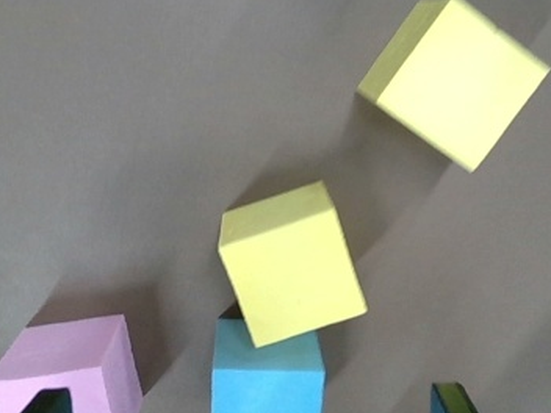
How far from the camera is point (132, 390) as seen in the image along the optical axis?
37.4 cm

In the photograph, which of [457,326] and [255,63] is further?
[457,326]

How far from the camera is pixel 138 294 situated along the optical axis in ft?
1.230

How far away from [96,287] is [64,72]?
0.423ft

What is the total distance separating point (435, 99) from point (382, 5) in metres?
0.076

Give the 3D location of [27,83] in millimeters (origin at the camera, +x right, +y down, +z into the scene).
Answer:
(-137, -68, 335)

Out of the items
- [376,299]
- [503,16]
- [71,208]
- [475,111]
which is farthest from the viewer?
[376,299]

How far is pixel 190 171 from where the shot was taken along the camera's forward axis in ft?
1.161

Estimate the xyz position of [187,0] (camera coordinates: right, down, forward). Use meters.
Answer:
(-0.048, -0.112, 0.325)

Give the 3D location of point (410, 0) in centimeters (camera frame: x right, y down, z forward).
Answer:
(7.5, -11.5, 33.0)

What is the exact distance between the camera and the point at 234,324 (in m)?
0.372

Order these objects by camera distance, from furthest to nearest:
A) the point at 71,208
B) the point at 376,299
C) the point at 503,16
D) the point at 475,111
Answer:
1. the point at 376,299
2. the point at 71,208
3. the point at 503,16
4. the point at 475,111

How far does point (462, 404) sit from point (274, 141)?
0.233 metres

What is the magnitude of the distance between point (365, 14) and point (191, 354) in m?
0.232

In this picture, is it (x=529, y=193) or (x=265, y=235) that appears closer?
(x=265, y=235)

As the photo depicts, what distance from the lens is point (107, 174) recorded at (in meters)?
0.352

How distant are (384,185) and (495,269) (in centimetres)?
9.3

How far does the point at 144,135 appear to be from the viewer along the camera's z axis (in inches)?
13.64

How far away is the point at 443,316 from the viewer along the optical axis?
389mm

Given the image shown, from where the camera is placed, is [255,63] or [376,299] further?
[376,299]

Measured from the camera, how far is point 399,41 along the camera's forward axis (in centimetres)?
31.6

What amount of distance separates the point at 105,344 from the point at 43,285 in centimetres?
6.1

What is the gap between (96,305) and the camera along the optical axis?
1.234ft
